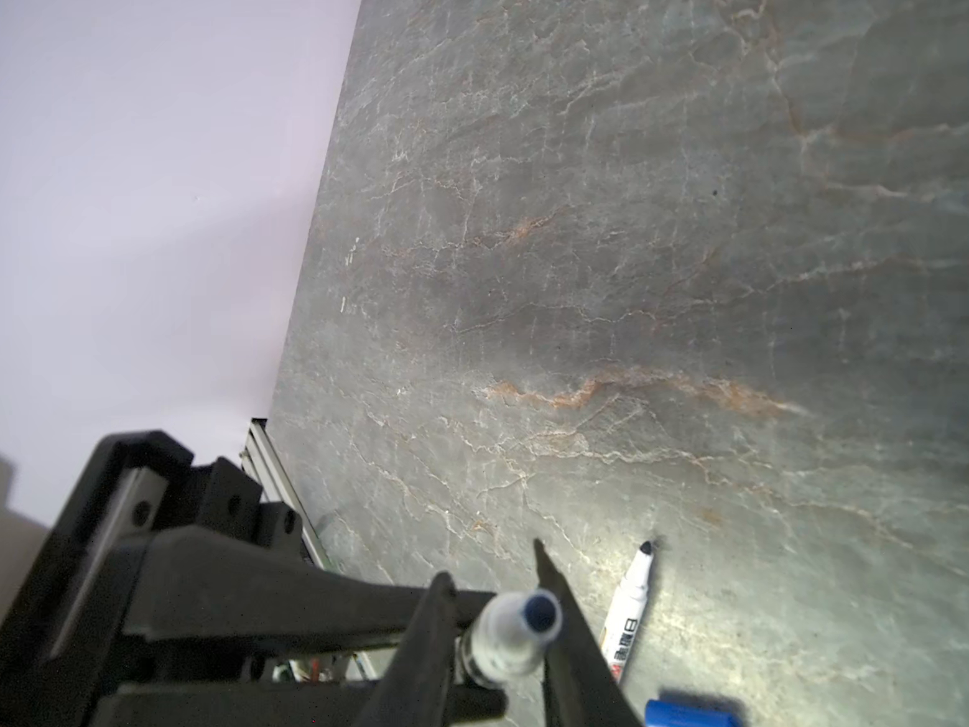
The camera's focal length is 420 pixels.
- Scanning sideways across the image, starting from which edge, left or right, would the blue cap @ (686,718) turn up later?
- Left
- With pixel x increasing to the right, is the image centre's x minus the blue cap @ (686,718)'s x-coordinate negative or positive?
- Negative
